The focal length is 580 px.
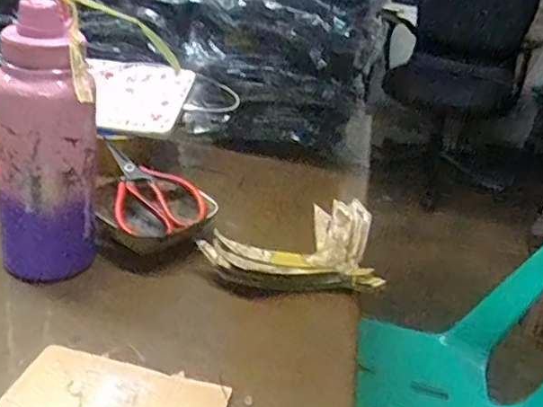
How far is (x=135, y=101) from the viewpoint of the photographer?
2.677 ft

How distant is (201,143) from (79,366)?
0.531 meters

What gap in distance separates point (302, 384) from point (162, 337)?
0.131m

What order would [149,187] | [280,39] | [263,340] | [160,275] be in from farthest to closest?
1. [280,39]
2. [149,187]
3. [160,275]
4. [263,340]

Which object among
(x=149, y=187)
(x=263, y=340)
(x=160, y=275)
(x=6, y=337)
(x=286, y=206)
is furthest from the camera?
(x=286, y=206)

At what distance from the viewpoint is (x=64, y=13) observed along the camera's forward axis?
1.610 feet

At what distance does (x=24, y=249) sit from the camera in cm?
54.9

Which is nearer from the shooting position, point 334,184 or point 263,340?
point 263,340

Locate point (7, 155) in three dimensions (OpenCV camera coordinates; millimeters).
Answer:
(-235, -42, 508)

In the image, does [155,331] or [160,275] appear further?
[160,275]

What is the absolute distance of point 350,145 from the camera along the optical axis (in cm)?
96.1

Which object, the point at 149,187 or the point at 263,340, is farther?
the point at 149,187

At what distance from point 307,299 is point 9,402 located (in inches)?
11.67

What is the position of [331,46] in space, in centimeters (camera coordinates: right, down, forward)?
(8.3, -21.9, 81.0)

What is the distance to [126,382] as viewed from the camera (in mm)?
463

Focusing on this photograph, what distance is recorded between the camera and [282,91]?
0.886 meters

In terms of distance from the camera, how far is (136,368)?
479 mm

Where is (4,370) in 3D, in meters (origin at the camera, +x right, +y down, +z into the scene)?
(-0.212, 0.132, 0.457)

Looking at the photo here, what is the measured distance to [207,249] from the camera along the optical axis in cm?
61.0

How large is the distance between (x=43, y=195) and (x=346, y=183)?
0.561m

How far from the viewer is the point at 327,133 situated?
941 mm

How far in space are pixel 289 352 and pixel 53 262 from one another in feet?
0.786

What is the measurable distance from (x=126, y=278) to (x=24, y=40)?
0.248 m
